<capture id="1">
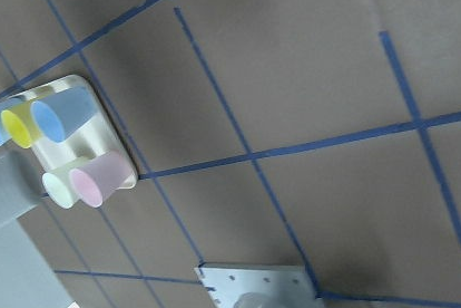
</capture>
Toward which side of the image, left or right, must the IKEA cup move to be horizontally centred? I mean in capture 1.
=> right
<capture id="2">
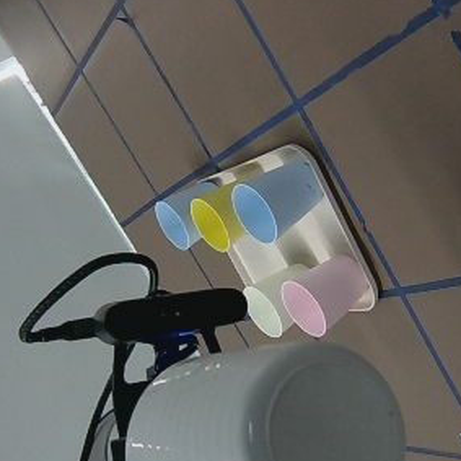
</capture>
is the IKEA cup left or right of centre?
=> right
